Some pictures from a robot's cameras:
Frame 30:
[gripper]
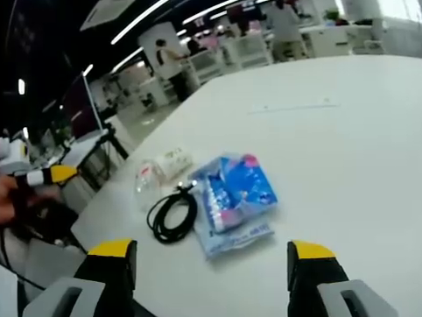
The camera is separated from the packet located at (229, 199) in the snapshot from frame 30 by 299 mm.
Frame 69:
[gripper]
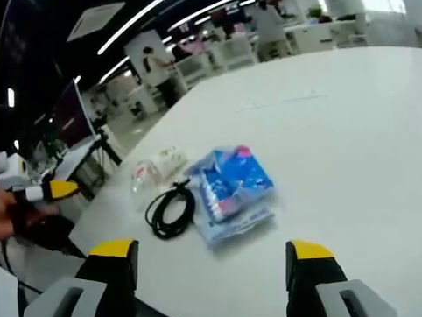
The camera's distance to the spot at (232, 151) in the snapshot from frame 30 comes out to 450 mm.
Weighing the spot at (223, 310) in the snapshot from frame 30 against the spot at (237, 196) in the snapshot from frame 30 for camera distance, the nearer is the spot at (223, 310) in the snapshot from frame 30.
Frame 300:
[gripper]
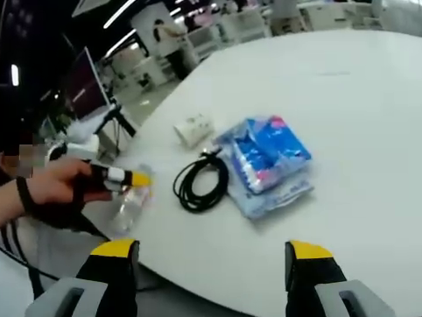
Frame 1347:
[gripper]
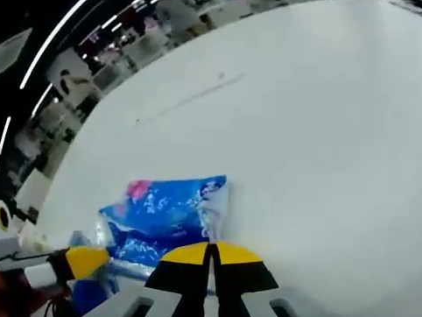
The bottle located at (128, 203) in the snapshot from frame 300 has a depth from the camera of 399 mm.
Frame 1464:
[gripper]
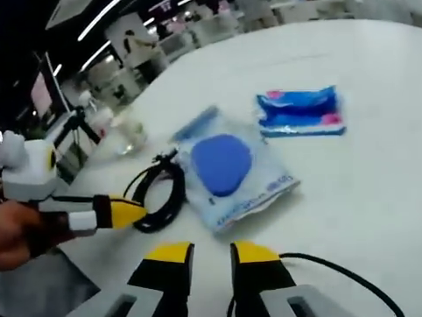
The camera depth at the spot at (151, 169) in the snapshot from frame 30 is 439 mm.
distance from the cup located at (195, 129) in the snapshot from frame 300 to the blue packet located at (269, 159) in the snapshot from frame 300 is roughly 198 mm
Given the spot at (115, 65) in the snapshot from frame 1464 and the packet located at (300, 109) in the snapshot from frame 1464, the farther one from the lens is the spot at (115, 65) in the snapshot from frame 1464.
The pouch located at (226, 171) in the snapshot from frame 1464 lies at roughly 228 mm from the camera.
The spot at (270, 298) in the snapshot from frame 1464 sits 49 mm from the camera.
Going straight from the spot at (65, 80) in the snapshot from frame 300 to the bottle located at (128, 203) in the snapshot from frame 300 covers 637 mm.
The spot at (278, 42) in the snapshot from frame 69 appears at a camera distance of 2393 mm.
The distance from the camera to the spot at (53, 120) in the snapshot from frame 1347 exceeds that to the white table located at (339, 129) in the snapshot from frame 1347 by 2820 mm.
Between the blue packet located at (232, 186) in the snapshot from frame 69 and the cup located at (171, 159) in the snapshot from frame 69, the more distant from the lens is the cup.
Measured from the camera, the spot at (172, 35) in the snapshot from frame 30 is 3731 mm away.
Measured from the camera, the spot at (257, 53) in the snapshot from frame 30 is 2454 mm away.
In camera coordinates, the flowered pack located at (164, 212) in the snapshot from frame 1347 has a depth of 157 mm.
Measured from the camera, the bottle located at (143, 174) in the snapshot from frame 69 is 436 mm away.
